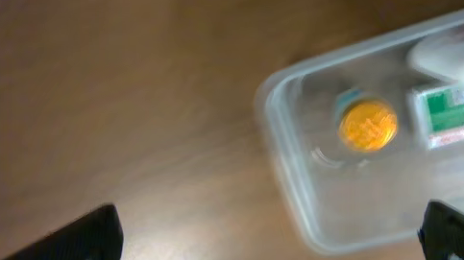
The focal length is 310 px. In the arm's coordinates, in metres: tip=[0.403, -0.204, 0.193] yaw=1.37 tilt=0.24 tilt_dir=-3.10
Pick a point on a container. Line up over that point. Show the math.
Container: at (357, 194)
Spot straight below the gripper: (286, 97)
Gap right in the picture ≈ 0.073 m
Gap up in the picture ≈ -0.097 m
Picture right, in the arm's axes = (cos(yaw), sin(yaw)) = (cos(1.37), sin(1.37)) = (0.199, 0.980)
Picture up, in the arm's axes = (-sin(yaw), cos(yaw)) = (-0.980, 0.199)
Move = gap right · picture right + gap up · picture up = 0.073 · (0.199, 0.980) + (-0.097) · (-0.980, 0.199) = (0.110, 0.052) m
New position = tip + move = (0.403, -0.204) + (0.110, 0.052) = (0.513, -0.152) m
Length of the move = √(0.110² + 0.052²) = 0.122 m
Lined up already (within 0.02 m)? 0.122 ≥ 0.02, so no
